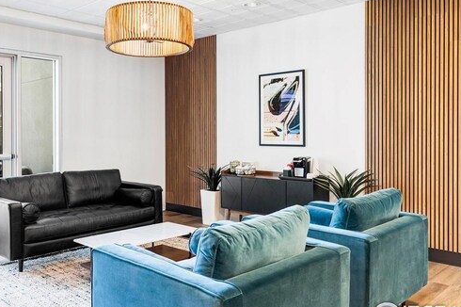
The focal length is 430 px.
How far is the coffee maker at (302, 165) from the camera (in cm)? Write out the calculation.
Edges: (301, 156), (301, 177)
Actual size ≈ 24.8 cm
Apparent size = 177 - 156 = 21 px
Distance = focal length * actual size / apparent size = 430 * 24.8 / 21 = 507.8 cm
